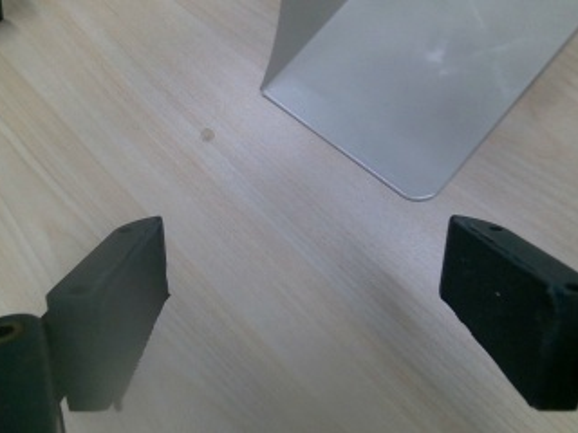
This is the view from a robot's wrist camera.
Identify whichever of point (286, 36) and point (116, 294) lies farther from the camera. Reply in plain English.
For point (286, 36) versus point (116, 294), the deeper object is point (286, 36).
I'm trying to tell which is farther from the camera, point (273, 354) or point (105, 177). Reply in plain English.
Of the pair point (273, 354) and point (105, 177), the one farther out is point (105, 177).
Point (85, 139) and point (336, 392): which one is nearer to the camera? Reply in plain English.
Between point (85, 139) and point (336, 392), the one closer to the camera is point (336, 392).
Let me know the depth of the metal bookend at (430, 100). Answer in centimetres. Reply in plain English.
The distance from the camera to the metal bookend at (430, 100) is 16.0 cm.
